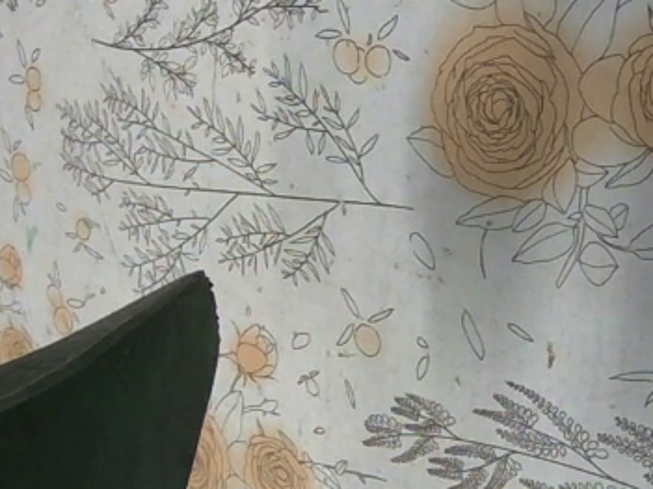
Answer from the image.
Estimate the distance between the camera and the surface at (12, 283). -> 347 millimeters
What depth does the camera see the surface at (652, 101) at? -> 157 millimeters
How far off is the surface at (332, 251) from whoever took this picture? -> 227 millimeters
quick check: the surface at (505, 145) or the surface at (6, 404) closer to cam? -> the surface at (6, 404)
